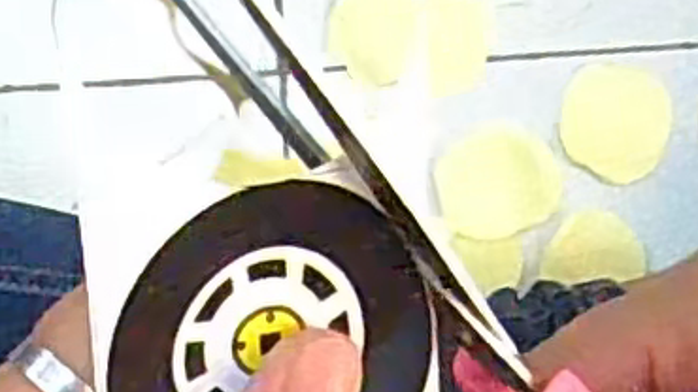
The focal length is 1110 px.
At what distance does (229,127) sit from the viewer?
1.660ft

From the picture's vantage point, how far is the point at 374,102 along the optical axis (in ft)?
1.664

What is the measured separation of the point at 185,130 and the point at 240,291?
35.8cm

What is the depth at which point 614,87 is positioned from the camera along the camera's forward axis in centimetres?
50.3

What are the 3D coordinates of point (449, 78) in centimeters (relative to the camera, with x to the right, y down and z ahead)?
(4.7, -5.4, 51.1)

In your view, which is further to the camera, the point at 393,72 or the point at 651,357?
the point at 393,72

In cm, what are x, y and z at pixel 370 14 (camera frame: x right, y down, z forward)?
(1.0, -8.5, 51.6)

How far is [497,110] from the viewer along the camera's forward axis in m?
0.505

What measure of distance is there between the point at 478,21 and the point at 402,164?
0.260 feet

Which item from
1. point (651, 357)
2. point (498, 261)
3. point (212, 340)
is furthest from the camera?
point (498, 261)

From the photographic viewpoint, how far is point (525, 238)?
48.5 cm

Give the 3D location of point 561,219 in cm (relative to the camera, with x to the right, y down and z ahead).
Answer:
(9.2, 1.0, 48.5)

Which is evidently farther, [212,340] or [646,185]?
[646,185]

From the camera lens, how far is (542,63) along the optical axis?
0.511 metres

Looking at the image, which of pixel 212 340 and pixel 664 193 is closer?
pixel 212 340

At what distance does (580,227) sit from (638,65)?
0.274 feet

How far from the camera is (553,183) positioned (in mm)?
490

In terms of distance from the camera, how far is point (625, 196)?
48.9 cm

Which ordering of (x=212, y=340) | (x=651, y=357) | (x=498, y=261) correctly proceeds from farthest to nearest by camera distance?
(x=498, y=261) → (x=651, y=357) → (x=212, y=340)

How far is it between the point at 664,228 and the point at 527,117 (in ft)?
0.254

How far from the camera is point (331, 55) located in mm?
513
